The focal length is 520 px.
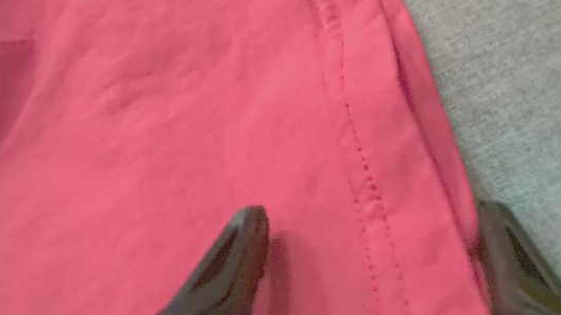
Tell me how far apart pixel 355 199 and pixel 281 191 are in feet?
0.063

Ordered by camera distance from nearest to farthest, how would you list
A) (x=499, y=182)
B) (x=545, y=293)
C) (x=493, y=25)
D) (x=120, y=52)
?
(x=545, y=293) < (x=499, y=182) < (x=493, y=25) < (x=120, y=52)

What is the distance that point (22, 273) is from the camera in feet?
0.471

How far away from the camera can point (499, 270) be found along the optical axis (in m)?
0.080

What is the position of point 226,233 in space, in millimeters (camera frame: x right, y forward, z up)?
(-10, 102, -15)

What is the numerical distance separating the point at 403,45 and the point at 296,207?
0.160ft

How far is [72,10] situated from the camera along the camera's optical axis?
18.2cm

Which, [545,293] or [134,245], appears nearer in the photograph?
[545,293]

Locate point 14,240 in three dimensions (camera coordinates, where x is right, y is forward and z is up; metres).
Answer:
(-0.073, 0.153, -0.023)

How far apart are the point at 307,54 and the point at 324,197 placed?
0.142 ft

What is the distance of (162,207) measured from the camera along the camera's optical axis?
134 millimetres

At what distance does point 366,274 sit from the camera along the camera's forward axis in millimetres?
97

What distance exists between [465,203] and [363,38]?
0.175 feet

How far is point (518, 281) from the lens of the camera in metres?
0.076

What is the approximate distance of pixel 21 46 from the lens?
18.4 centimetres

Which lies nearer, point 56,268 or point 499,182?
point 499,182

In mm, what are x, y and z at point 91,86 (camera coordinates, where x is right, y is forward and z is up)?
(-56, 166, 21)

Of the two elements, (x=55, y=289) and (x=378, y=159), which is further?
(x=55, y=289)

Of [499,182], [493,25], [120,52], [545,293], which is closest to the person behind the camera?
[545,293]

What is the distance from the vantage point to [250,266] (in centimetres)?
9.5

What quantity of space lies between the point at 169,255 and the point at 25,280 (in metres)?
0.044

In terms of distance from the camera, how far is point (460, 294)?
85 millimetres

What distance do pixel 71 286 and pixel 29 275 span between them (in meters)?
0.016
